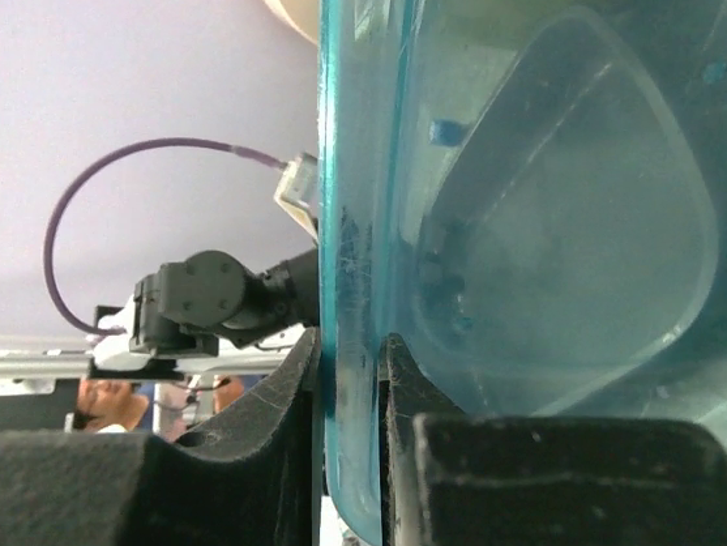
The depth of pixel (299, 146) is 32 inches.
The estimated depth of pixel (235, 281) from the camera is 15 inches.
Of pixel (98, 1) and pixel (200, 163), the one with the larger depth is pixel (200, 163).
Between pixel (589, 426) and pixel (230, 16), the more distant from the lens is pixel (230, 16).
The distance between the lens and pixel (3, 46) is 26 inches.
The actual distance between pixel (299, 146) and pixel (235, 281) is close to 19 inches.
